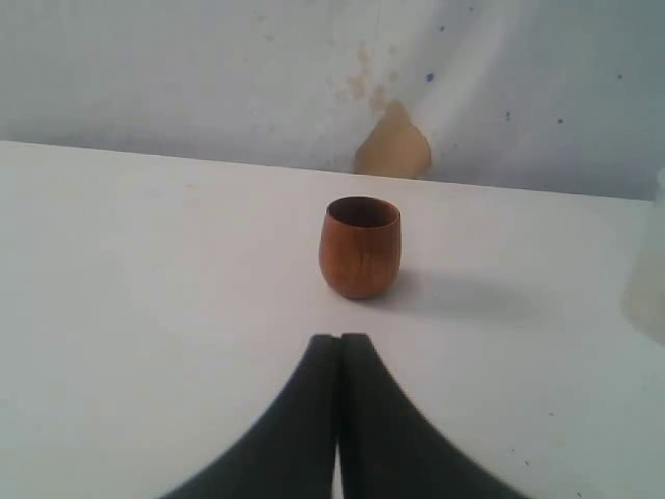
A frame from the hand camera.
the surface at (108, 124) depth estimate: 77.1 cm
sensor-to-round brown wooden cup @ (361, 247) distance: 42.3 cm
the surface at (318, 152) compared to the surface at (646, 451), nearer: the surface at (646, 451)
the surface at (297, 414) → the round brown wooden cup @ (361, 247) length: 34.3 cm
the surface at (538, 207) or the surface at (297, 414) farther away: the surface at (538, 207)
